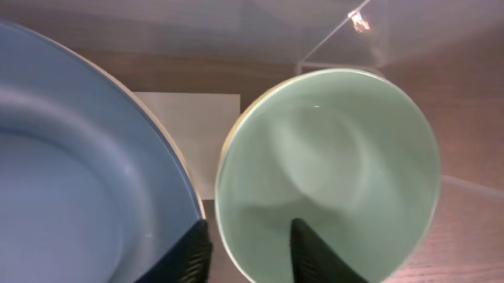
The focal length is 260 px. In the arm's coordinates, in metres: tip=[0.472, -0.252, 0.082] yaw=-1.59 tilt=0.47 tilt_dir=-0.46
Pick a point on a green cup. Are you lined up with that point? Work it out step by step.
Green cup: at (329, 157)
Spot straight below the gripper: (225, 186)
Error right in the picture ≈ 0.069 m
Error up in the picture ≈ 0.020 m
Picture right, in the arm's axes = (cos(yaw), sin(yaw)) = (cos(-1.59), sin(-1.59)) = (-0.019, -1.000)
Picture up, in the arm's axes = (-sin(yaw), cos(yaw)) = (1.000, -0.019)
Move = error right × picture right + error up × picture up = 0.069 × (-0.019, -1.000) + 0.020 × (1.000, -0.019) = (0.019, -0.069) m
New position = tip + move = (0.472, -0.252) + (0.019, -0.069) = (0.491, -0.321) m
Length of the move = √(0.019² + (-0.069)²) = 0.072 m
Lined up (within 0.02 m)? 0.072 ≥ 0.02, so no
